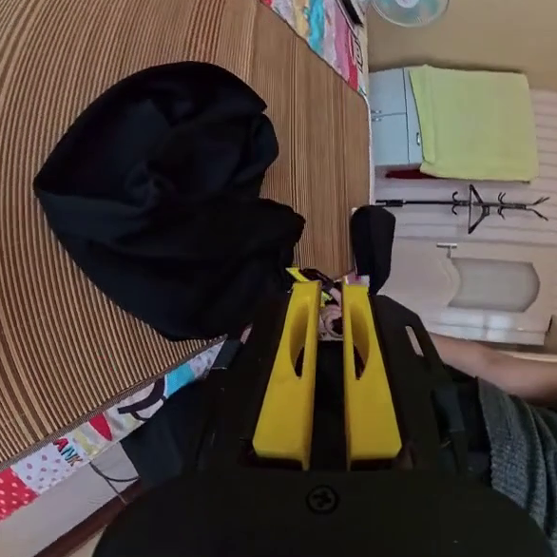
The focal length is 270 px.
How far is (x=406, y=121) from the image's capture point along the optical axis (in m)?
1.876

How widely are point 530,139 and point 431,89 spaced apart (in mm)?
979

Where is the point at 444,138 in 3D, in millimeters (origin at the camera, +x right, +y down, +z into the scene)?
(1337, -1226, 1789)

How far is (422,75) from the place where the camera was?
66.09 inches

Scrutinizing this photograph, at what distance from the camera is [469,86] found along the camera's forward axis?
1.531 meters

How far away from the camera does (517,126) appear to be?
1.435 m

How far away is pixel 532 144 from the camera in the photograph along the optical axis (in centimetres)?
140.7

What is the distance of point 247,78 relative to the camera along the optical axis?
0.578 metres

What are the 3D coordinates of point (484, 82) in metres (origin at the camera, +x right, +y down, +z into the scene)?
(1.621, -1.738, 1.448)

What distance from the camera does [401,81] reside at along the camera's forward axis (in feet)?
5.840

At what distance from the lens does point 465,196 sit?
2.091 m

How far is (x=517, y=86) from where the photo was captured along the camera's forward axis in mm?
1310

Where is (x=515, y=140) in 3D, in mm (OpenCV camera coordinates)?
(1919, -1239, 1484)
